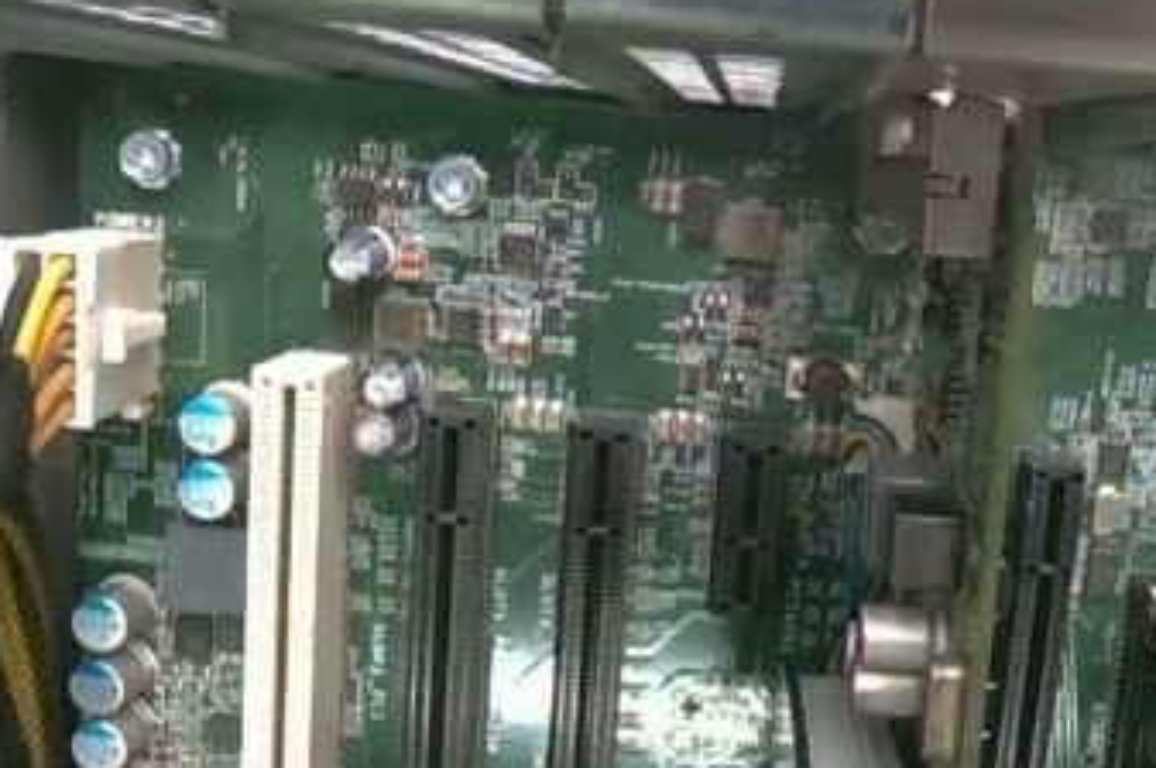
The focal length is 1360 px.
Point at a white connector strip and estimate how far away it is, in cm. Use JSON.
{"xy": [300, 389], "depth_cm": 17.4}
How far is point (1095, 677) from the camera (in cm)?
19.7
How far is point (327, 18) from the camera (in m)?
0.09
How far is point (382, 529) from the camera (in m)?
0.19
